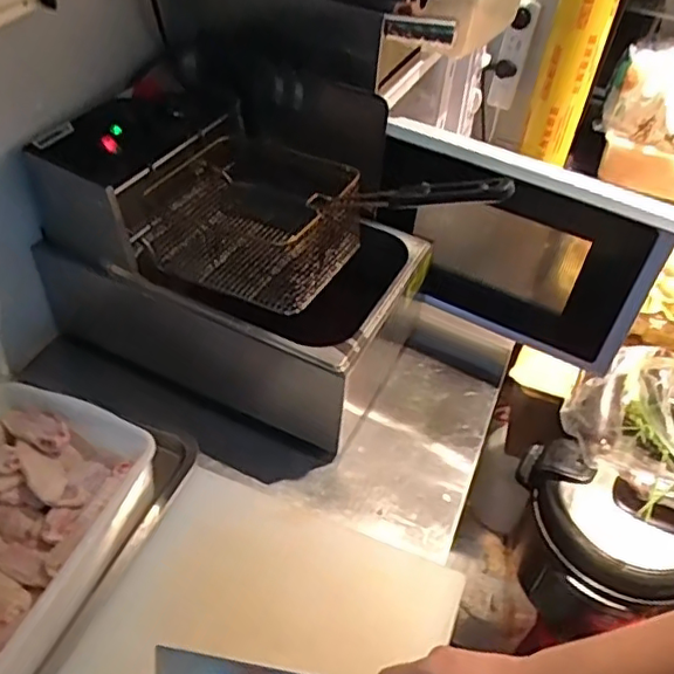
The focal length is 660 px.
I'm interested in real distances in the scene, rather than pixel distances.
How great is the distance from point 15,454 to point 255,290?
1.002ft

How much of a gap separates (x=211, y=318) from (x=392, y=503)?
0.298 metres

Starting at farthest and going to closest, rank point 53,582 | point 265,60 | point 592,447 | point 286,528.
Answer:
point 592,447 → point 265,60 → point 286,528 → point 53,582

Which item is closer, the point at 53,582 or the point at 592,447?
the point at 53,582

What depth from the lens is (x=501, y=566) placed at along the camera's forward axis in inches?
52.55

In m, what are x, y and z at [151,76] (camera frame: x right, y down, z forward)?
(-0.239, -0.336, 0.848)

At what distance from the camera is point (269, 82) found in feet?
2.712

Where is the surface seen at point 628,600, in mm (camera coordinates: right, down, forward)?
(390, 353, 879)

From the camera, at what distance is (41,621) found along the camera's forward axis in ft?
2.001

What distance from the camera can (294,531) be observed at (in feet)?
2.307

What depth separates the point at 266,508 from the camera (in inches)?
28.10

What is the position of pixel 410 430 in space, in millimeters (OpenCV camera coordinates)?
(93, 118, 837)

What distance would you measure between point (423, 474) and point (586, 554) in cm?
29.3

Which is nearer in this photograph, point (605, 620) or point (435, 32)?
point (435, 32)

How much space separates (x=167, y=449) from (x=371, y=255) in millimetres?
355

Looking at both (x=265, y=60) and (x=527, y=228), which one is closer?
(x=265, y=60)

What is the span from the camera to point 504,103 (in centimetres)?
119.7

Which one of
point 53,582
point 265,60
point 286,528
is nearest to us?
point 53,582

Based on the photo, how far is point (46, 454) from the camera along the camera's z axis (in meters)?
0.704

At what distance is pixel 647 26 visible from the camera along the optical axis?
1101 millimetres

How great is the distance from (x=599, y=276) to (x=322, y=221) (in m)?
0.363

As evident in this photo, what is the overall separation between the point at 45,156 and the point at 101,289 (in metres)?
0.165

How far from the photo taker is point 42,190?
2.419 ft
